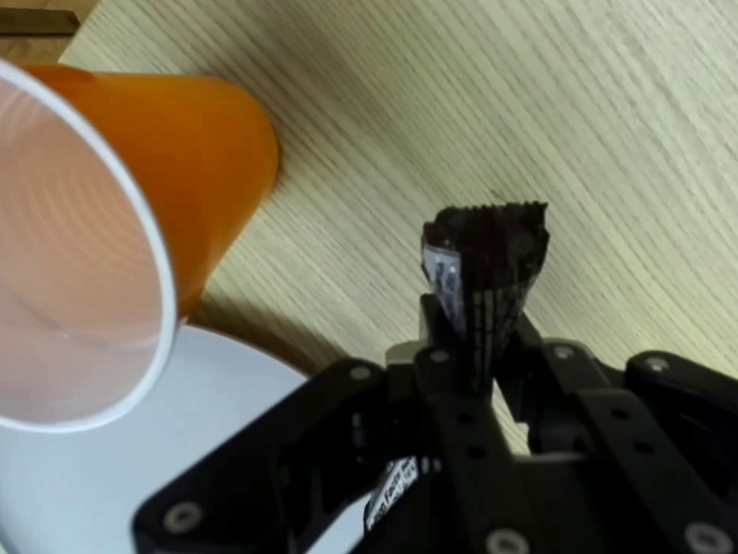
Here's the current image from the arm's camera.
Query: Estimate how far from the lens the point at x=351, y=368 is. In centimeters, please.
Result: 12.3
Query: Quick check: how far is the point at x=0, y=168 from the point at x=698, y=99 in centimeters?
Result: 22.3
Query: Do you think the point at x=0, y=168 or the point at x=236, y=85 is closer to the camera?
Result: point at x=0, y=168
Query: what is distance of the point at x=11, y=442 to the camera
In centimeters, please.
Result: 31.7
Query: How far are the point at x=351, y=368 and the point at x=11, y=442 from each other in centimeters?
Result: 28.7
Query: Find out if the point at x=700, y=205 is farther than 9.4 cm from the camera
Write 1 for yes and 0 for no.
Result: 1
